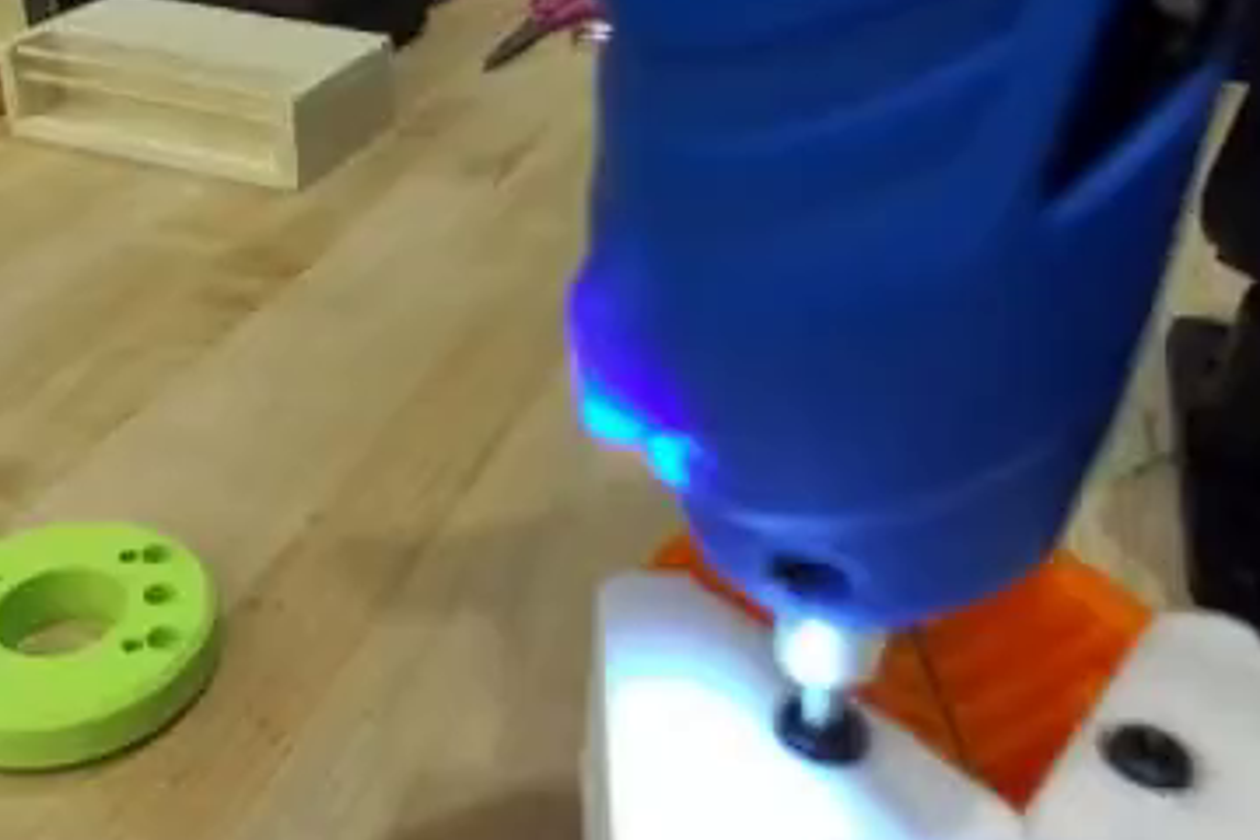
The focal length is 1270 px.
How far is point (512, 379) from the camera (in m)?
0.521
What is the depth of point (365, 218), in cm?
64.1
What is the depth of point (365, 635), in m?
0.395
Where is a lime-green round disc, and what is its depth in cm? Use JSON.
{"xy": [33, 698], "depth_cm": 34.1}
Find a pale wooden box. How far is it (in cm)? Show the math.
Pixel: (187, 85)
Endpoints: (5, 57), (388, 121)
Apparent size = sqrt((388 - 5)^2 + (121 - 57)^2) = 388 px
Real size: about 21.3 cm
Depth = focal length * real size / apparent size = 1270 * 21.3 / 388 = 69.7 cm
